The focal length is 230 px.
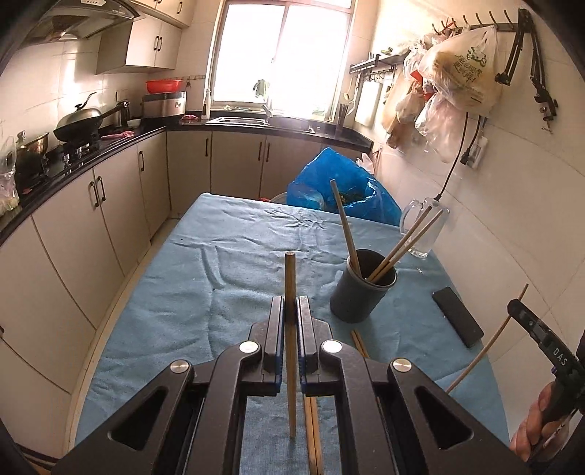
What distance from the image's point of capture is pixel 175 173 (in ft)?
4.80

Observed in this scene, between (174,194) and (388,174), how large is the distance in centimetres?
152.6

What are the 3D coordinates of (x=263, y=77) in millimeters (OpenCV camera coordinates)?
(-245, -1494, 1589)

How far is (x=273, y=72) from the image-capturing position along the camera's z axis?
5.070 feet

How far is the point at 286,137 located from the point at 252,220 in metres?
1.03

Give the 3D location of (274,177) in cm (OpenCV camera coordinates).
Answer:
(-11.5, -46.4, 151.1)

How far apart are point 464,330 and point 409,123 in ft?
3.00

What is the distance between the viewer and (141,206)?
3.861 ft

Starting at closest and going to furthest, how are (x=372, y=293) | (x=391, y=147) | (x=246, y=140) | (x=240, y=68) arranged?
(x=372, y=293) → (x=391, y=147) → (x=246, y=140) → (x=240, y=68)

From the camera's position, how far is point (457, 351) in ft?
1.03

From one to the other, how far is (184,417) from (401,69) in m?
1.48

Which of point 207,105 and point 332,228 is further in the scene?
point 207,105

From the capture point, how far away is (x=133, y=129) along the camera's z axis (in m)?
1.10

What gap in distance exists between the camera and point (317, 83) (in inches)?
63.68

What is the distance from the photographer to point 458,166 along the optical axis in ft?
1.94

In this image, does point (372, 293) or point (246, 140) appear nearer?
point (372, 293)

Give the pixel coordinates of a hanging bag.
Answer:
[464, 69]

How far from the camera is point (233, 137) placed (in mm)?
1330
